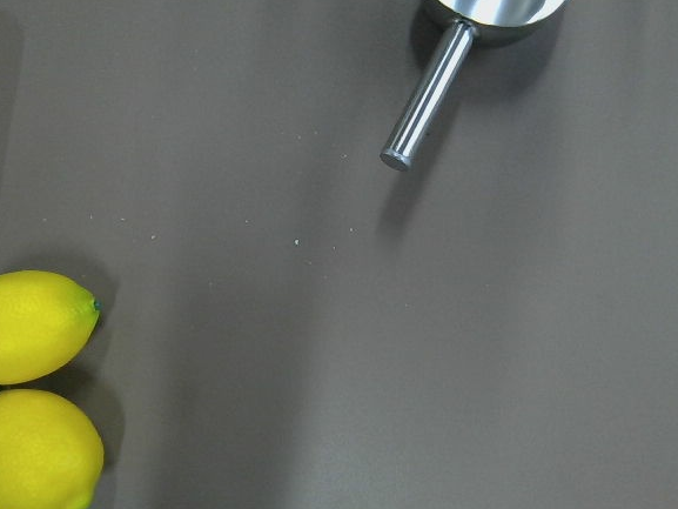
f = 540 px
Operator: How far from the camera would you say the surface at (414,496) is?
Robot: 35.2 cm
Operator: camera to the surface at (589,462) distance pls
Robot: 34.7 cm
Operator: Where along the depth axis is the surface at (368,364), counting from the camera?
Robot: 35.9 cm
Operator: Checking: how far is the surface at (52,195) from the surface at (368,364)?
Robot: 24.6 cm
